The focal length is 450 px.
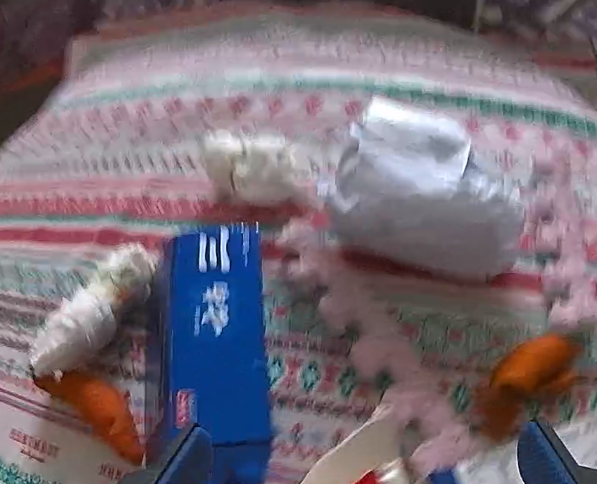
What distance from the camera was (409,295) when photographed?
0.224 meters

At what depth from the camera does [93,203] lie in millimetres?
305

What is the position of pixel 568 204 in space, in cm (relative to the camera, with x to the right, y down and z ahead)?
(16.0, -2.8, 23.5)

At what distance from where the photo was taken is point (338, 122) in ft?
1.014

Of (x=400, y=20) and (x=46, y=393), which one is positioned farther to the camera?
(x=400, y=20)

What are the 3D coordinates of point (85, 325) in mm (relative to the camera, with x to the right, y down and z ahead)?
(-107, 37, 203)

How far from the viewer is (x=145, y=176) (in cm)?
31.1

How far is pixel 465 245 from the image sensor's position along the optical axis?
0.197 m

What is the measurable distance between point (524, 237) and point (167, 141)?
258mm

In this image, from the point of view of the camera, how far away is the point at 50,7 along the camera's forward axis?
53.9 centimetres

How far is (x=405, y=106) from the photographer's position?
31.2 centimetres

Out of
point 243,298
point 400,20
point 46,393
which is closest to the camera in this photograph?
point 243,298

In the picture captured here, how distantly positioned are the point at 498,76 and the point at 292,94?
0.175 meters

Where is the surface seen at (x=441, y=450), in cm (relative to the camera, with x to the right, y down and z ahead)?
(5.9, 8.7, 16.6)

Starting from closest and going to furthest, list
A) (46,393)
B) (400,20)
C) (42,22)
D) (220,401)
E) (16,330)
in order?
1. (220,401)
2. (46,393)
3. (16,330)
4. (400,20)
5. (42,22)

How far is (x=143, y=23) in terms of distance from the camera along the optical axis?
1.620ft

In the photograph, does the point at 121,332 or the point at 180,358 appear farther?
the point at 121,332

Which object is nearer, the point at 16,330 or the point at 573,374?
the point at 573,374

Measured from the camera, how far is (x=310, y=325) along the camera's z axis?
0.222 meters

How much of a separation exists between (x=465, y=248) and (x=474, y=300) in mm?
36

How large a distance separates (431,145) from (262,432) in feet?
0.494

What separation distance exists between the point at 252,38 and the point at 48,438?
1.233 ft

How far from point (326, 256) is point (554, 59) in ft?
1.185
